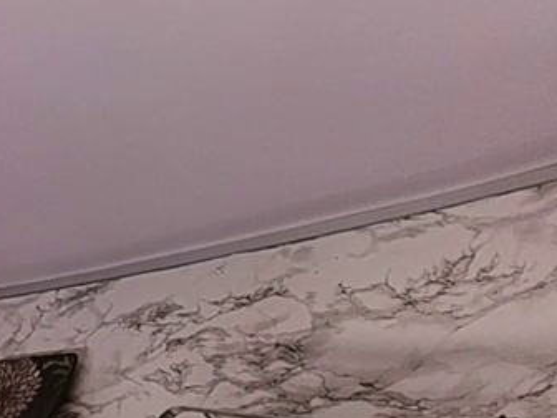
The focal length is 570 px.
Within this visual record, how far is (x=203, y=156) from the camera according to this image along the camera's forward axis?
2.075ft

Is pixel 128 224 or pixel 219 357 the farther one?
pixel 128 224

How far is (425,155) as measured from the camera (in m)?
0.597

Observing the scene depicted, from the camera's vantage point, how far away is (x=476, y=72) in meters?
0.513

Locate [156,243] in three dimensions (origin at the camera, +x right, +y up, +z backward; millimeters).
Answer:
(-165, -47, -763)

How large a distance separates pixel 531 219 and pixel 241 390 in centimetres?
34.6

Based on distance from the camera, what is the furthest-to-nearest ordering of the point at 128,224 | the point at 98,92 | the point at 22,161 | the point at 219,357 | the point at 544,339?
the point at 128,224 > the point at 22,161 > the point at 219,357 > the point at 98,92 > the point at 544,339

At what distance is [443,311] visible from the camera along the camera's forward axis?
533 millimetres

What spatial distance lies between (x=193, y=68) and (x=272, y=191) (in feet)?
0.605

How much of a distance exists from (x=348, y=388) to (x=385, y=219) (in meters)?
0.201

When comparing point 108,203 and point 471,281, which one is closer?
point 471,281

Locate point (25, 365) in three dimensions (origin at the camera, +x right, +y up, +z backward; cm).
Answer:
(-34.7, -22.2, -72.1)

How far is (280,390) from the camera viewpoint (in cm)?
55.5

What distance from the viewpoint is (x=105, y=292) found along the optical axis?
2.531 ft

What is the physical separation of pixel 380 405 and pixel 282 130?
292mm

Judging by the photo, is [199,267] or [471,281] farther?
[199,267]

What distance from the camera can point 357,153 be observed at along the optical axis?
607mm

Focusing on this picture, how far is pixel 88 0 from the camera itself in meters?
0.493

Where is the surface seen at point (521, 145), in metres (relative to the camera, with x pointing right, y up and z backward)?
(0.260, 0.065, -0.572)

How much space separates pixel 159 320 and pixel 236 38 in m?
0.363

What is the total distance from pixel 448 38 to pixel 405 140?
0.128 meters

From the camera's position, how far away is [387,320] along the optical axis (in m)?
0.556

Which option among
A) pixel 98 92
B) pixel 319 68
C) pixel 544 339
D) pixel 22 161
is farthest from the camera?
pixel 22 161
